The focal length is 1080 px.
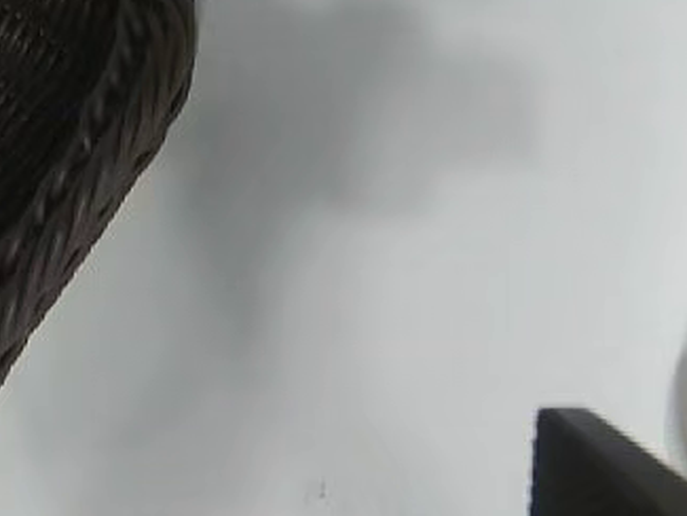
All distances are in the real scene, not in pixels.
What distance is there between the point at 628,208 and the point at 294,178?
0.306 ft

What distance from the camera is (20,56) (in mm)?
335

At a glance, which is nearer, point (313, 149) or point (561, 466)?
point (561, 466)

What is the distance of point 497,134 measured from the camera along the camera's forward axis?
308 millimetres

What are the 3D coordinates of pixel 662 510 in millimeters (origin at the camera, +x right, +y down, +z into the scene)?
(27, 21, 98)

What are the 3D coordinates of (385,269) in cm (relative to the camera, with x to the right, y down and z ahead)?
(1.2, 0.3, 31.5)

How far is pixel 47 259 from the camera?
0.264m

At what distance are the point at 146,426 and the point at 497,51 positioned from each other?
0.502ft

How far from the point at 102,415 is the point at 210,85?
0.109 metres

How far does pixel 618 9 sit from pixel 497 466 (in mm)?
128

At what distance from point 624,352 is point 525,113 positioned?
0.228ft

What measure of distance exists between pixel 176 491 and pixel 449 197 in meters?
0.121

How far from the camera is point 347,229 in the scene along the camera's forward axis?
1.044 feet

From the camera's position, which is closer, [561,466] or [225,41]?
[561,466]

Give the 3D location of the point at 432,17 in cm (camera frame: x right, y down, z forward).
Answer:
(2.5, -6.9, 31.4)

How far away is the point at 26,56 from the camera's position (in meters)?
0.334

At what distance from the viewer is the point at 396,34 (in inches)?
12.46

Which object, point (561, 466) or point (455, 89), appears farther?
point (455, 89)

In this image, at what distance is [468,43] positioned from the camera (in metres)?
0.311

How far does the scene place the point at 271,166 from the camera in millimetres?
325

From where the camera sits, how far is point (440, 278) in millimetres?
311
